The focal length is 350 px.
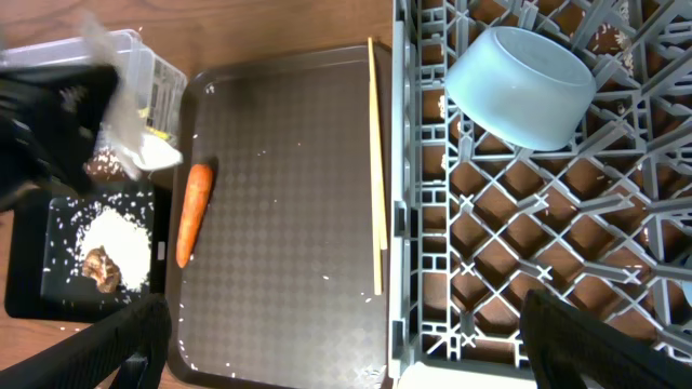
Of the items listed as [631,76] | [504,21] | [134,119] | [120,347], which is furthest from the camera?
[504,21]

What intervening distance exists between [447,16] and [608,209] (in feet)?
0.819

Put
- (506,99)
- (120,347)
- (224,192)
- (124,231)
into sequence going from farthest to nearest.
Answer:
(124,231)
(224,192)
(506,99)
(120,347)

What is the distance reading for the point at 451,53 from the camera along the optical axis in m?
0.370

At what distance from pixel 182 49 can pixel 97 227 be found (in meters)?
0.292

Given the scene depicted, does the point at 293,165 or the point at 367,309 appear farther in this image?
the point at 293,165

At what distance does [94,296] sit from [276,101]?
38.6 centimetres

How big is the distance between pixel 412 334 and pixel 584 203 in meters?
0.197

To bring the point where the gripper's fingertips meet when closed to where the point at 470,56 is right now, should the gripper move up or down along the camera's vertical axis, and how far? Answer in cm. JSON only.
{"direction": "up", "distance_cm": 14.3}

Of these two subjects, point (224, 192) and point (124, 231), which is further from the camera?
point (124, 231)

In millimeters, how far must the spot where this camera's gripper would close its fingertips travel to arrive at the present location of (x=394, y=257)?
191

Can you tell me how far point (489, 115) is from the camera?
264 millimetres

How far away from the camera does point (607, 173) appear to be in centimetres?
31.1

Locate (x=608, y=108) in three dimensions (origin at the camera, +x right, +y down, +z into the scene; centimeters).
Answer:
(24.6, -7.8, 32.1)

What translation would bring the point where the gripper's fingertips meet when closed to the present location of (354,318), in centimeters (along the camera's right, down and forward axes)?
(1.3, 10.2, 28.7)

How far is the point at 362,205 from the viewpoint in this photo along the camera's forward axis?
15.51 inches

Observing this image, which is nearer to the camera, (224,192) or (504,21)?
(504,21)

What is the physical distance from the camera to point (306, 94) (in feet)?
1.431

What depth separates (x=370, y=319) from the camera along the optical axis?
0.376 meters

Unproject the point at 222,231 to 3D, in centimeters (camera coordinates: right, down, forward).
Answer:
(-15.4, 5.0, 44.8)

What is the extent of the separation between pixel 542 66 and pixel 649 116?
0.448ft

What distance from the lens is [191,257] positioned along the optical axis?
458 mm

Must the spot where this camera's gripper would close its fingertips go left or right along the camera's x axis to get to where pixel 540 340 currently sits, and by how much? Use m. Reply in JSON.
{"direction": "right", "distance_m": 0.049}

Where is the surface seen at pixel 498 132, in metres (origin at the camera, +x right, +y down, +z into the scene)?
(0.118, -0.045, 0.264)

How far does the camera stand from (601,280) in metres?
0.308

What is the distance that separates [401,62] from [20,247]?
0.608 metres

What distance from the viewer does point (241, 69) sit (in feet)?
1.535
